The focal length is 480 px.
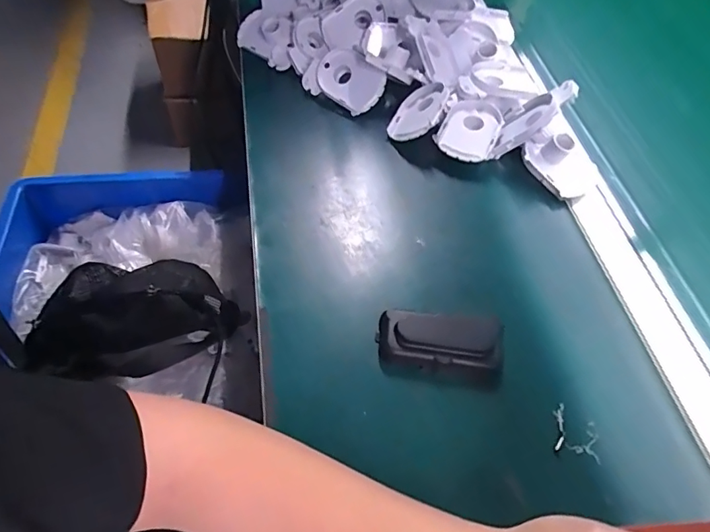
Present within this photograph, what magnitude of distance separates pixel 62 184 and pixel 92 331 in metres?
0.273

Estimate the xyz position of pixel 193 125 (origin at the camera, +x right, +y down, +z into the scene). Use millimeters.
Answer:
(-491, -428, 1422)

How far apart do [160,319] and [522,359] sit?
42.0cm

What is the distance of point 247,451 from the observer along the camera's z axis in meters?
0.289

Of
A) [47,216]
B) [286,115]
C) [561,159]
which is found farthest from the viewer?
[47,216]

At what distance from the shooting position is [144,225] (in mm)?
697

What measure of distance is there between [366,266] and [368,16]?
1.129 feet

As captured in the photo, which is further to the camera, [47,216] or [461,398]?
[47,216]

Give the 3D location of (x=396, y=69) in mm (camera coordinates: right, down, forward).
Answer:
(48, -231, 570)

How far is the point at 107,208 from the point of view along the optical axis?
73.7 centimetres

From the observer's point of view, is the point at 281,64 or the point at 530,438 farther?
the point at 281,64

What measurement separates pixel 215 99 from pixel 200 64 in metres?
0.141

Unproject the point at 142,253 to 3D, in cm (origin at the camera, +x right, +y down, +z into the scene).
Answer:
(-32.0, -1.8, 69.8)

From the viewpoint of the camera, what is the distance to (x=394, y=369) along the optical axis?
1.385ft

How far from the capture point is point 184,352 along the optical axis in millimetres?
586

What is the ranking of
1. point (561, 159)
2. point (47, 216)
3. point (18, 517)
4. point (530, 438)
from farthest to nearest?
1. point (47, 216)
2. point (561, 159)
3. point (530, 438)
4. point (18, 517)

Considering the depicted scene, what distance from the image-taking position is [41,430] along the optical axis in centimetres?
23.2

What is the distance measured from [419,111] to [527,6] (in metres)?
0.993

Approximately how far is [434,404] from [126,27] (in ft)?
5.120

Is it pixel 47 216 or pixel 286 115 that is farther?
pixel 47 216

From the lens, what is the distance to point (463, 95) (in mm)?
575

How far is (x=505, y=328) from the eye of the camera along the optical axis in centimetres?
44.4

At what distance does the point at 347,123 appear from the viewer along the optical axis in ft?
1.933
